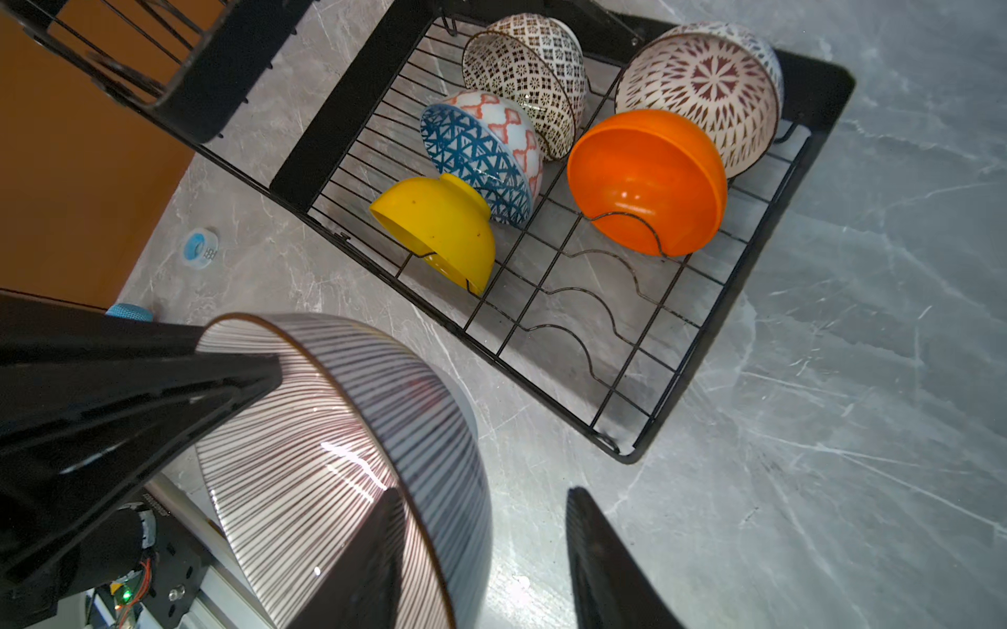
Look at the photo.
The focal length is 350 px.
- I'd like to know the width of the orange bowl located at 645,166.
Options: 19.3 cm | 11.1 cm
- 11.1 cm
